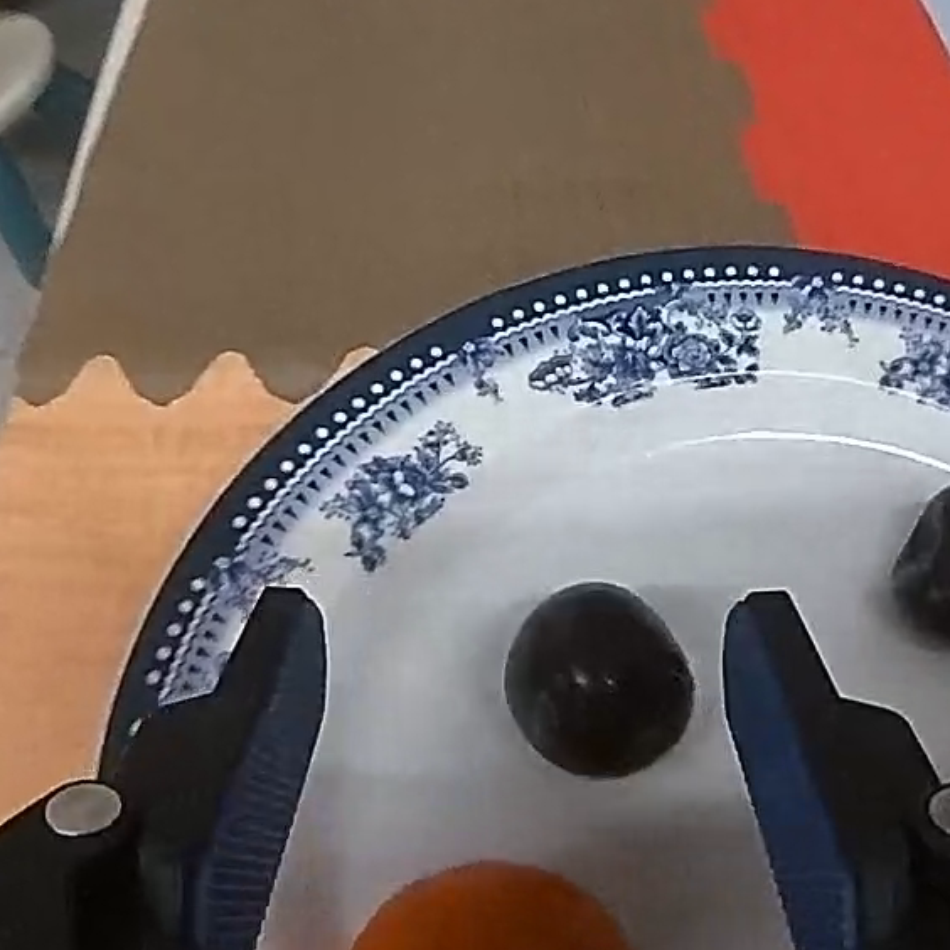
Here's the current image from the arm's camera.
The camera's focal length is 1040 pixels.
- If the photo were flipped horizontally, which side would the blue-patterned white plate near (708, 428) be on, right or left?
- Left
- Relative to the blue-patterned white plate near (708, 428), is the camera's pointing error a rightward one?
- No
